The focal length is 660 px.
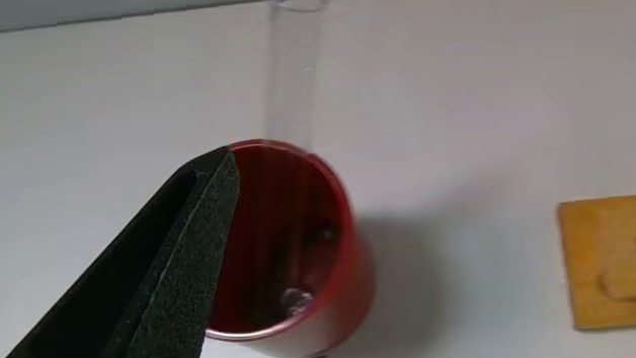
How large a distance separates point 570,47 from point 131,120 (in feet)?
0.869

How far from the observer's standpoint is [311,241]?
346 millimetres

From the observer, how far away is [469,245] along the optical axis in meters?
0.333

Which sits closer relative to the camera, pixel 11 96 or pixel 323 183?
pixel 323 183

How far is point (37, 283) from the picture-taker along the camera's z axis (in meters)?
0.388

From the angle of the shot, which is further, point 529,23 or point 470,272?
point 529,23

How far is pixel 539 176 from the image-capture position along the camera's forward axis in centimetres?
33.8

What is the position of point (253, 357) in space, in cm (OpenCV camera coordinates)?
(-3.1, 9.0, 34.0)

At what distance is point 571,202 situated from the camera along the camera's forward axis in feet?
1.072

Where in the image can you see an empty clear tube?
(295, 66)

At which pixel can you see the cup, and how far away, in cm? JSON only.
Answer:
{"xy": [305, 254], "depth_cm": 34.9}

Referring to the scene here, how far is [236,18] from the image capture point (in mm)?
429

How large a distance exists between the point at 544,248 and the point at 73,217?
10.38 inches

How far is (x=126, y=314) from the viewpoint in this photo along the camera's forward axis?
0.284 feet

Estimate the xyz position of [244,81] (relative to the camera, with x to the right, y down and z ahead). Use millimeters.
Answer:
(-41, -58, 408)

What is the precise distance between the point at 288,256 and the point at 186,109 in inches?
4.67

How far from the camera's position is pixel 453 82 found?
0.373m

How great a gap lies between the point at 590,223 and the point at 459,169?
0.078 meters
